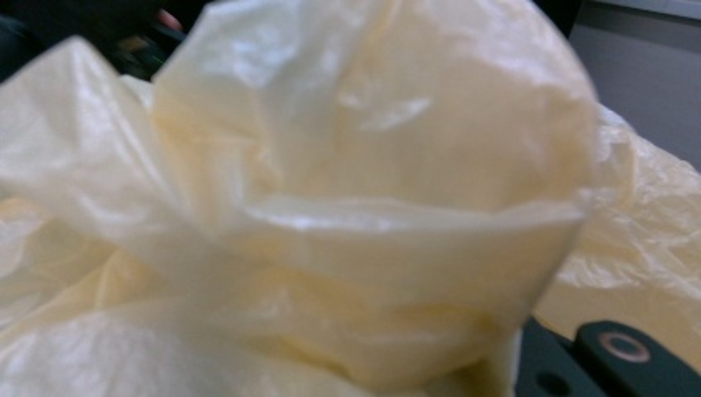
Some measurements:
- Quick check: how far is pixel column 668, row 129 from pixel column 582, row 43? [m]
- About 0.454 meters
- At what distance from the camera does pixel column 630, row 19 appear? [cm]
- About 122.4 centimeters
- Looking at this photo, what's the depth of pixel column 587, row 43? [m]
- About 1.314 meters
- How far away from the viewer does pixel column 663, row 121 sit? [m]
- About 1.322 meters
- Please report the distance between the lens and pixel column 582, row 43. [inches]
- About 52.0 inches
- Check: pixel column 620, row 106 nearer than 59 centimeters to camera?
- Nope
